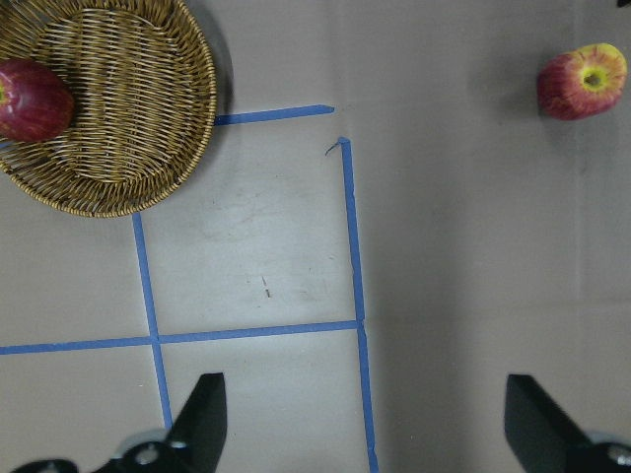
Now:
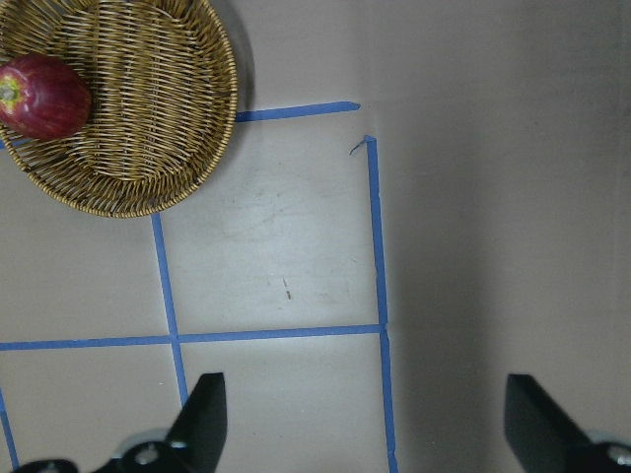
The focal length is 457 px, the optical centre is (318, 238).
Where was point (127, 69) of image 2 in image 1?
[110, 74]
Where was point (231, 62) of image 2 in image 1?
[210, 66]
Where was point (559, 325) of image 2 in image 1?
[528, 317]
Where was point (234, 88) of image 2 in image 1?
[213, 91]
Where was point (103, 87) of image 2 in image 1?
[85, 92]
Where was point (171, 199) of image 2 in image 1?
[151, 199]
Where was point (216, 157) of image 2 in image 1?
[196, 157]
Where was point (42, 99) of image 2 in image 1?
[26, 100]
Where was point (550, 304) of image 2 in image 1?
[519, 297]
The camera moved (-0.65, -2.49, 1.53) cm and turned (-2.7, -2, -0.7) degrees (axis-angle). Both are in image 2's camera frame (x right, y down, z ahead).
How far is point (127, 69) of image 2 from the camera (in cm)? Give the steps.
Match in image 1: (110, 74)
Lens distortion: small
Without the rotation = (110, 74) rotated by (2.7, 2, 0.7) degrees = (128, 50)
Disparity in y = 50 - 69 = -19 px
Pixels from centre = 50 - 238 = -188 px
Depth = (focal length * move down - pixels from centre * move ahead) / disparity = (457 * (-2.49) - (-188) * 1.53) / (-19) = (-1137.93 - (-287.64)) / (-19) = -850.29 / (-19) = 44.8 cm
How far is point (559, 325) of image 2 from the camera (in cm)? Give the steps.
Match in image 1: (528, 317)
Lens distortion: small
Without the rotation = (528, 317) rotated by (2.7, 2, 0.7) degrees = (545, 299)
Disparity in y = 299 - 325 = -26 px
Pixels from centre = 299 - 238 = 61 px
Depth = (focal length * move down - pixels from centre * move ahead) / disparity = (457 * (-2.49) - 61 * 1.53) / (-26) = (-1137.93 - 93.33) / (-26) = -1231.26 / (-26) = 47.4 cm
